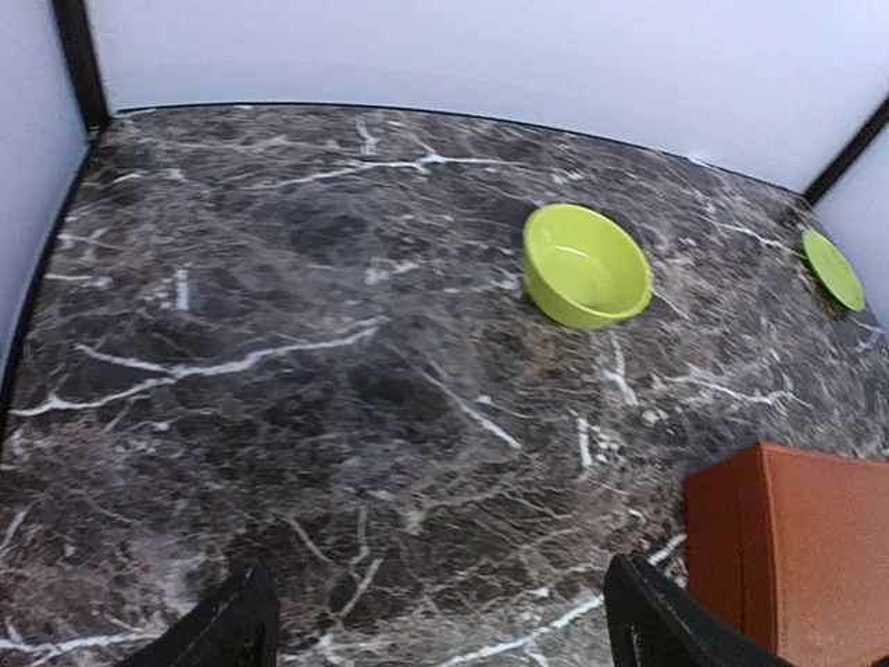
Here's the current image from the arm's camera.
From this vantage point, how far off is the lime-green bowl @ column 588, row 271? Answer: About 40.6 cm.
Would you say the lime-green bowl is left or right of the gripper? Answer: Right.
